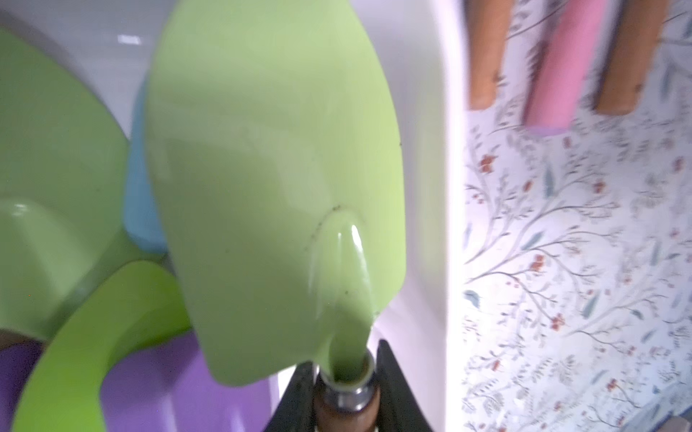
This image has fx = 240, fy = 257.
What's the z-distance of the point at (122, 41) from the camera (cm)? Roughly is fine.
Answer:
9
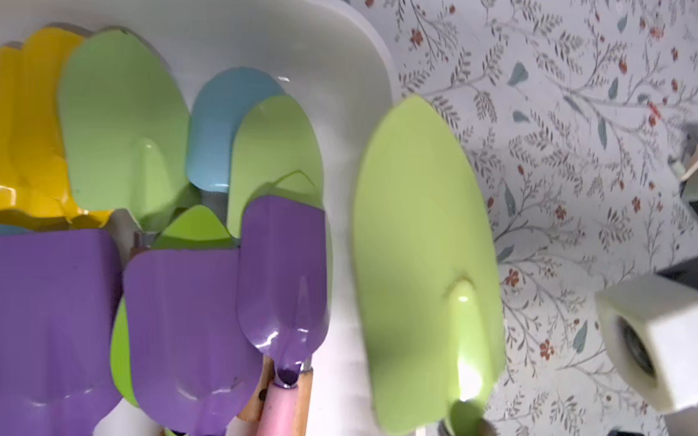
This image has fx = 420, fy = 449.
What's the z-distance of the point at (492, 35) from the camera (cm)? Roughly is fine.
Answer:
39
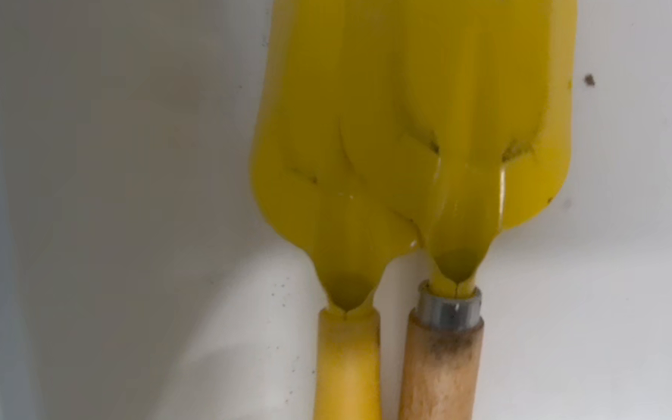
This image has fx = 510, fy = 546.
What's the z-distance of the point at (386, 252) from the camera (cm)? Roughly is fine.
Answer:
14
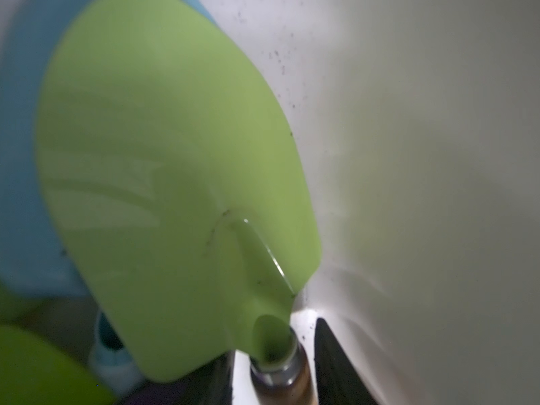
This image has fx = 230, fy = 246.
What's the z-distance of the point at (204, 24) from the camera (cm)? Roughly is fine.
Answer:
6
